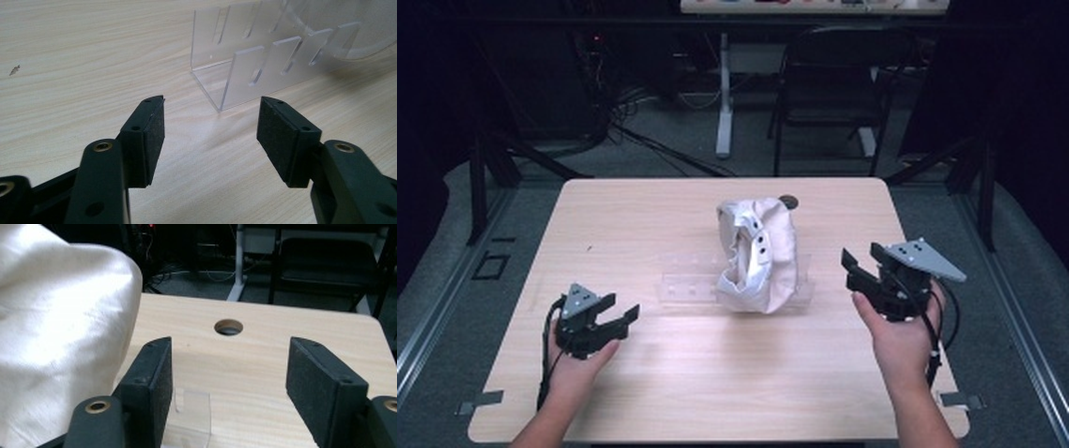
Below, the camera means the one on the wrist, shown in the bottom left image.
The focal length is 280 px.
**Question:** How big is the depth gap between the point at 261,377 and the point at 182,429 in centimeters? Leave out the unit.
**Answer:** 5.9

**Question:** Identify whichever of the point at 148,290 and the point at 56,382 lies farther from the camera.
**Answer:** point at 148,290

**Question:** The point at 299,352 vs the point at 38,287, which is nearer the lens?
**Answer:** point at 299,352

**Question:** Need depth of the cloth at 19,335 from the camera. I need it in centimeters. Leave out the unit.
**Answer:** 16.2

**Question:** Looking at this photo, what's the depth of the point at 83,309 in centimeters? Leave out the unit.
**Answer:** 17.4

